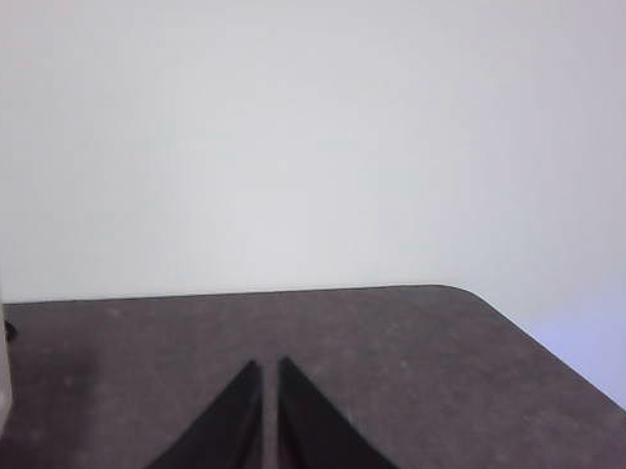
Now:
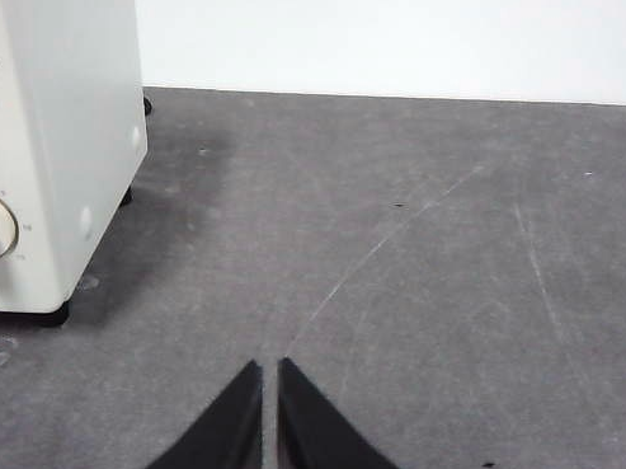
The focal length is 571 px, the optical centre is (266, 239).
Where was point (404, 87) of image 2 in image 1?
[253, 284]
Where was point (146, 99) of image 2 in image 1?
[9, 325]
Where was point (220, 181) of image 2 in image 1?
[86, 416]
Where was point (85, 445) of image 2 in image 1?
out of view
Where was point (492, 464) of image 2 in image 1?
out of view
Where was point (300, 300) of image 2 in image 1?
out of view
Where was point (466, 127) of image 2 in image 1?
[307, 323]
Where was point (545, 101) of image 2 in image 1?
[369, 286]
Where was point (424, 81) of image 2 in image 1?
[269, 278]
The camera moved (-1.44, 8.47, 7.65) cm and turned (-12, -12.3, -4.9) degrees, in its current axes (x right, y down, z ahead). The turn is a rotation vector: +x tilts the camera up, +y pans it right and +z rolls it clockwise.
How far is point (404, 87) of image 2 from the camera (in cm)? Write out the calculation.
Match in image 1: (253, 284)
Lens distortion: small
Corrected for the turn = (253, 284) rotated by (12, 12.3, 4.9) degrees = (379, 167)
Disparity in y = 167 - 87 = 80 px
Pixels from centre = 167 - 239 = -72 px
Depth = (focal length × move down - pixels from centre × move ahead) / disparity = (571 × 8.47 - (-72) × 7.65) / 80 = (4836.37 - (-550.8)) / 80 = 5387.17 / 80 = 67.3 cm
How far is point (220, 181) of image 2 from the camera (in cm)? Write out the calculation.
Match in image 1: (86, 416)
Lens distortion: small
Corrected for the turn = (86, 416) rotated by (12, 12.3, 4.9) degrees = (210, 277)
Disparity in y = 277 - 181 = 96 px
Pixels from centre = 277 - 239 = 38 px
Depth = (focal length × move down - pixels from centre × move ahead) / disparity = (571 × 8.47 - 38 × 7.65) / 96 = (4836.37 - 290.7) / 96 = 4545.67 / 96 = 47.4 cm
